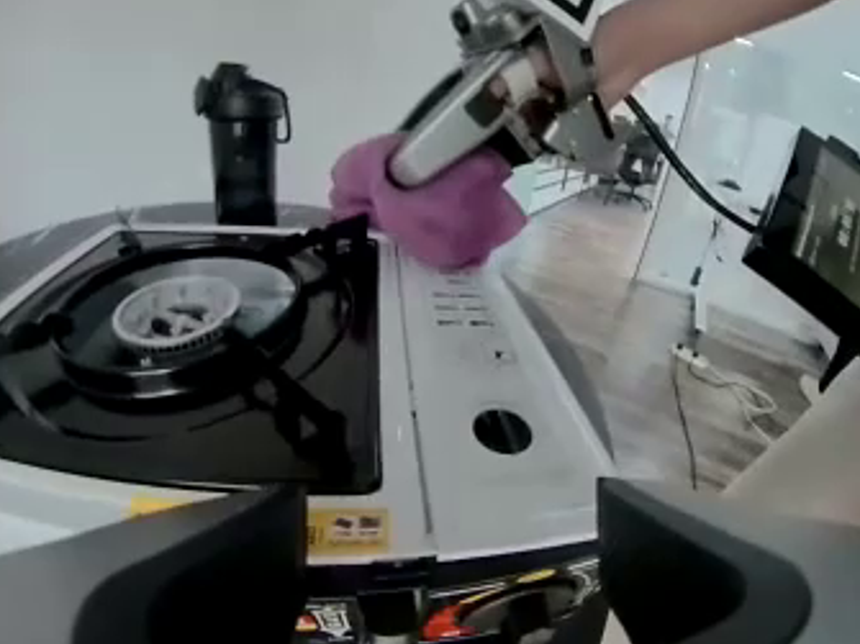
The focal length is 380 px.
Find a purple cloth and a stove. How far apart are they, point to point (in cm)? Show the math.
Purple cloth: pixel (455, 216), depth: about 24.0 cm
Stove: pixel (394, 445), depth: about 12.9 cm
Offset in the image plane: about 10.5 cm
Depth offset = 24.0 - 12.9 = 11.1 cm
Distance = sqrt(offset in the image plane^2 + depth offset^2) = sqrt(10.5^2 + 11.1^2) = 15.3 cm
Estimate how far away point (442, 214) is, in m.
0.24
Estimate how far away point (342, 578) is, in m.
0.09
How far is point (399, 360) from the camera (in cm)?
16.9
